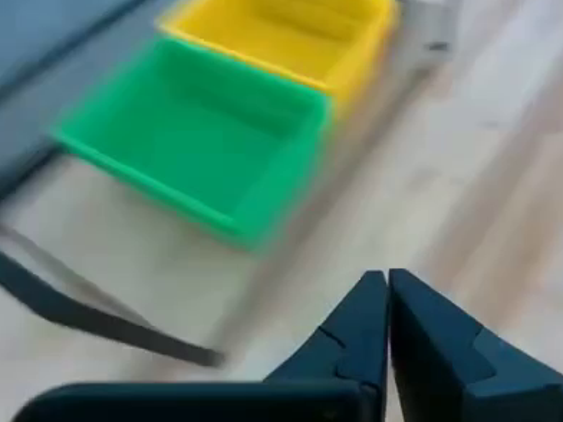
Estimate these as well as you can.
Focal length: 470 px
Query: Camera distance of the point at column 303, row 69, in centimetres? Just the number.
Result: 42.0
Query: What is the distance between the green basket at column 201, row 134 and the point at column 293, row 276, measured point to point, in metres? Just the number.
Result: 0.138
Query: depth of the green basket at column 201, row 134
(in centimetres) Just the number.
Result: 39.0
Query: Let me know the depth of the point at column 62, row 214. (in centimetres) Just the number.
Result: 43.6
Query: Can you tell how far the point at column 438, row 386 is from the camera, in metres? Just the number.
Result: 0.065
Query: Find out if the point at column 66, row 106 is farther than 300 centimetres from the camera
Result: Nope.
